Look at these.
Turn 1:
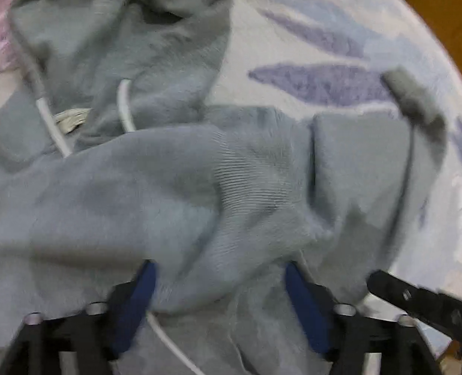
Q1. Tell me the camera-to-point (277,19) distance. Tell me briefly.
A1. Point (277,19) sits about 22.3 cm away.

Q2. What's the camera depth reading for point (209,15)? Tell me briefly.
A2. I'd say 17.6 cm.

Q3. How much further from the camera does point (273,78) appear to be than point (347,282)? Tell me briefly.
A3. It's 3.9 cm deeper.

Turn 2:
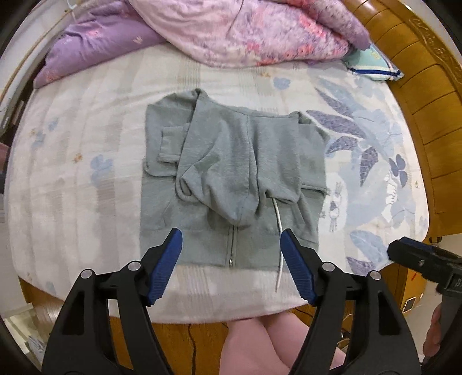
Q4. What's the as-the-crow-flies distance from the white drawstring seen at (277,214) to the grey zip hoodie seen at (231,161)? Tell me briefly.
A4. approx 15.9 cm

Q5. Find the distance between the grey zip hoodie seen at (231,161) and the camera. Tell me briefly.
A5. 38.7 cm.

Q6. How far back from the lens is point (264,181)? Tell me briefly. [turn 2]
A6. 38.2 cm, roughly.

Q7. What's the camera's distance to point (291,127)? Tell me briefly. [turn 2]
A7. It's roughly 41.9 cm from the lens.

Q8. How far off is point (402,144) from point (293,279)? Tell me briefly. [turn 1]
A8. I get 20.5 cm.

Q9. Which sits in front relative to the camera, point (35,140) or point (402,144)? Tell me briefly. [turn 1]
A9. I'd say point (35,140).

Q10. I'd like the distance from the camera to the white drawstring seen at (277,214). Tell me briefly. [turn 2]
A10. Around 38.4 cm.

